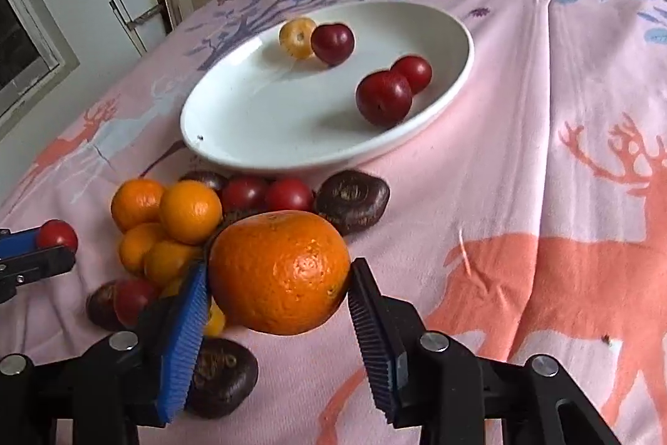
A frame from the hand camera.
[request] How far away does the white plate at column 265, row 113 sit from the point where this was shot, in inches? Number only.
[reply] 13.5
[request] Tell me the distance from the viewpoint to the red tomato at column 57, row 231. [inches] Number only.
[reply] 9.1
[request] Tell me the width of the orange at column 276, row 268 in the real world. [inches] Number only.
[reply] 1.7
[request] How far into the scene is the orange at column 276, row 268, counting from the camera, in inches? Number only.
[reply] 4.2
